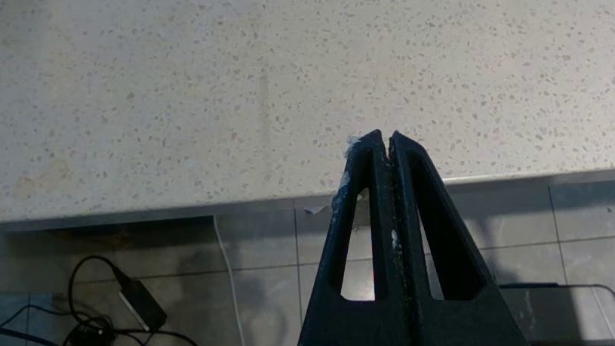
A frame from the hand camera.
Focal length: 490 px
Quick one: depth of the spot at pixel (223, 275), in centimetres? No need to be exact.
approximately 121 cm

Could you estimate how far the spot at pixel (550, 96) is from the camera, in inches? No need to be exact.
approximately 12 in

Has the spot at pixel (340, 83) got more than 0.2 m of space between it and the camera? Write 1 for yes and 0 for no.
1

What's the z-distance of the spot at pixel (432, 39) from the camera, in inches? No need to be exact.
approximately 13 in

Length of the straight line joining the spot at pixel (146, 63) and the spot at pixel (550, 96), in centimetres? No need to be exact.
approximately 27 cm

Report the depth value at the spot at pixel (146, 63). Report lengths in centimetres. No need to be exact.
approximately 34 cm

